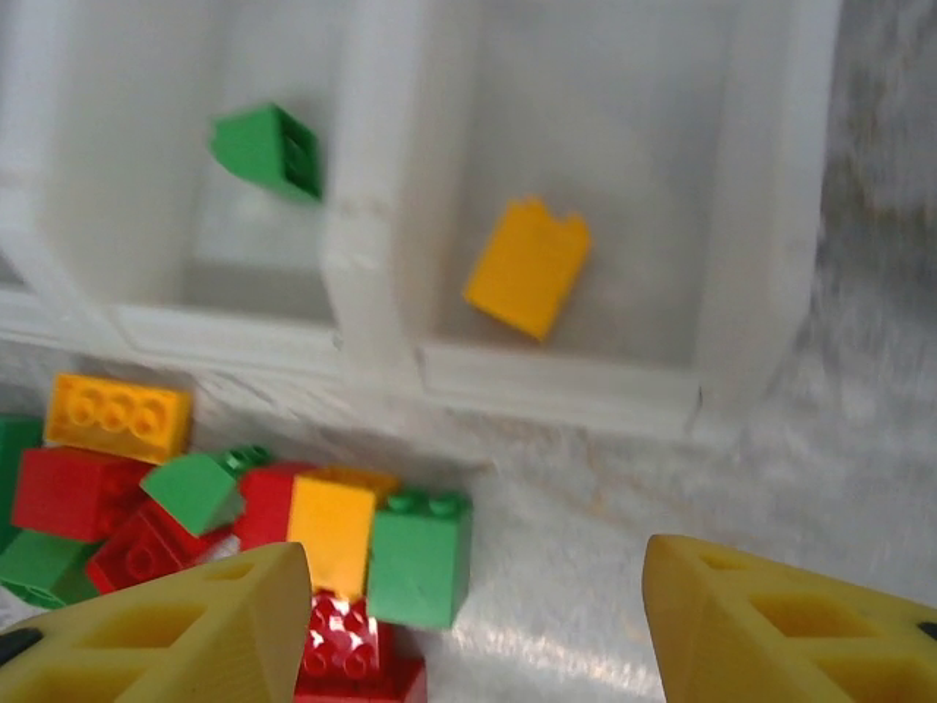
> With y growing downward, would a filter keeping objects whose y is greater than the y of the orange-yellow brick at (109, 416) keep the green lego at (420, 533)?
Yes
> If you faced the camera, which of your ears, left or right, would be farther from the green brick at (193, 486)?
Left
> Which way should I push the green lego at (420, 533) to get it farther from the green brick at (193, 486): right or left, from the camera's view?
Right
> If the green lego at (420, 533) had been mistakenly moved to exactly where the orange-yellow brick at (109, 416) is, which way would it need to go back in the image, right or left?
Right
